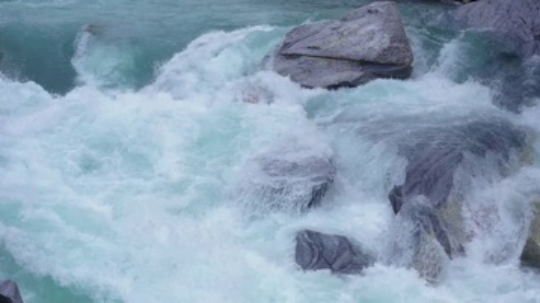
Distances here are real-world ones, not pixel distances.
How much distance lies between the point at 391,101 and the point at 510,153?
2.35 meters

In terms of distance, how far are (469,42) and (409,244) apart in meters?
6.78

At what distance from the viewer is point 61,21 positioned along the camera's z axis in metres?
16.1

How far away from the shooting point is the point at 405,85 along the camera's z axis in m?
13.1

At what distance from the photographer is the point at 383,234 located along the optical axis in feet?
30.8

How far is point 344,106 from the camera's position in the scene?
1227 centimetres

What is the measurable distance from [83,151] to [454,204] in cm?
523

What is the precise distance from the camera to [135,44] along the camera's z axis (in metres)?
14.8

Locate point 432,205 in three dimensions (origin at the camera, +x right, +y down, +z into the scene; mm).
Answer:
(1949, 653, 9419)

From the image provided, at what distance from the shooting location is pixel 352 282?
8.61 metres

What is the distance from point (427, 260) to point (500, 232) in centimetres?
113

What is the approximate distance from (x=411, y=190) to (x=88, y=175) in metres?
4.32

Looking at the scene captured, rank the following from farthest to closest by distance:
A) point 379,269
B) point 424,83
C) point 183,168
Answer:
point 424,83 → point 183,168 → point 379,269

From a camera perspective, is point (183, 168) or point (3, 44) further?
point (3, 44)

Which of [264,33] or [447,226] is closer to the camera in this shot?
[447,226]

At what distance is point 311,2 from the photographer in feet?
62.8

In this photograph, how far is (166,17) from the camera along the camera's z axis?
17.3m

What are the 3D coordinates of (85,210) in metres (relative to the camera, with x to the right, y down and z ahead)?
(-2.25, 0.72, 9.83)

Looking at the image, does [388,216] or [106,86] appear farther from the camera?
[106,86]

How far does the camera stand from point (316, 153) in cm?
1078

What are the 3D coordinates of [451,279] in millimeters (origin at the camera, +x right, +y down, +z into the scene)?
(2014, 1420, 8695)

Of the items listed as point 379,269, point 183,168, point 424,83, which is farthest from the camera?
point 424,83

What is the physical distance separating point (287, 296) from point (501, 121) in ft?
16.3
